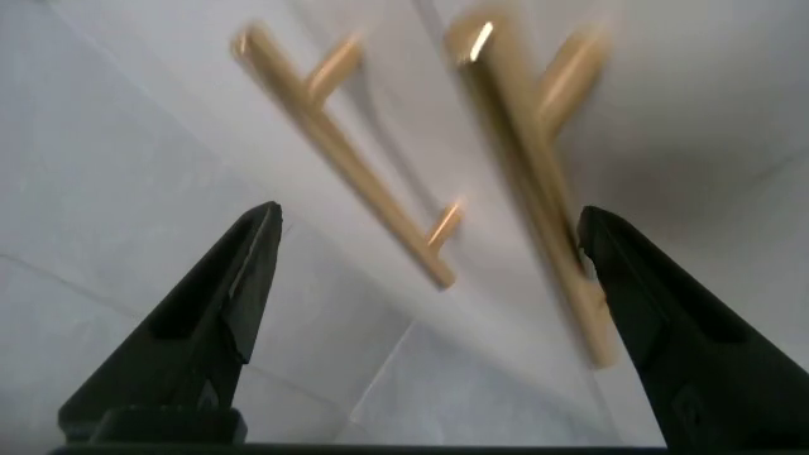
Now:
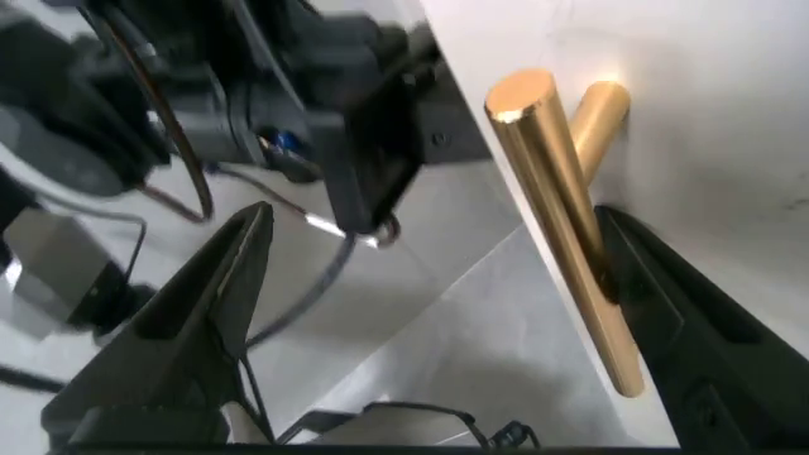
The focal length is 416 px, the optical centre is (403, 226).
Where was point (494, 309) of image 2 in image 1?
[408, 420]
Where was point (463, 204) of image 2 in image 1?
[342, 325]
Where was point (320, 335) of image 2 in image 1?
out of view
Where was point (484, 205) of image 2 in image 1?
[366, 317]
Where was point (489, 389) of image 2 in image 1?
out of view
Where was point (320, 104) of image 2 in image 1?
out of view
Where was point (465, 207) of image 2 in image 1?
[346, 327]
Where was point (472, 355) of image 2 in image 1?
out of view
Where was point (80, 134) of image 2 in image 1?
out of view
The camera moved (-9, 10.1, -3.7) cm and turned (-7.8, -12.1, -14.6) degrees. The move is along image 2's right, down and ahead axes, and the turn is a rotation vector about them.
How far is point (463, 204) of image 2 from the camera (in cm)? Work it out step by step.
In image 1: (342, 325)
Lens distortion: small
Corrected for the turn = (342, 325) rotated by (7.8, 12.1, 14.6) degrees = (415, 259)
Disparity in y = 259 - 204 = 55 px
Pixels from centre = 259 - 226 = 33 px
Depth = (focal length × move down - pixels from centre × move ahead) / disparity = (416 × 10.1 - 33 × (-3.7)) / 55 = (4201.6 - (-122.1)) / 55 = 4323.7 / 55 = 78.6 cm
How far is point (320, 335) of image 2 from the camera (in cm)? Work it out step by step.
In image 1: out of view, so can't triangulate
Estimated depth ≈ 82.2 cm
